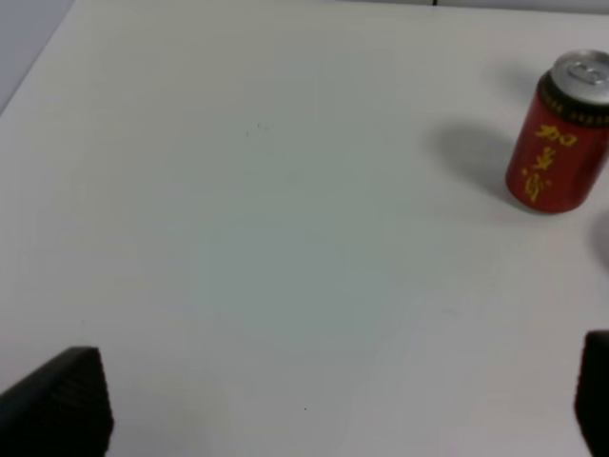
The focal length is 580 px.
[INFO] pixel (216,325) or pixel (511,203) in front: pixel (216,325)
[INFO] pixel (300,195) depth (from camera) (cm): 48
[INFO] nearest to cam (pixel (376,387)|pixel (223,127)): pixel (376,387)
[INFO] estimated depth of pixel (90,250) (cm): 45
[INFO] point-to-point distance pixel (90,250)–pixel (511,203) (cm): 33
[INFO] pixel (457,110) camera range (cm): 54
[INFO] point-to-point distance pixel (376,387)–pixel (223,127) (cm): 28
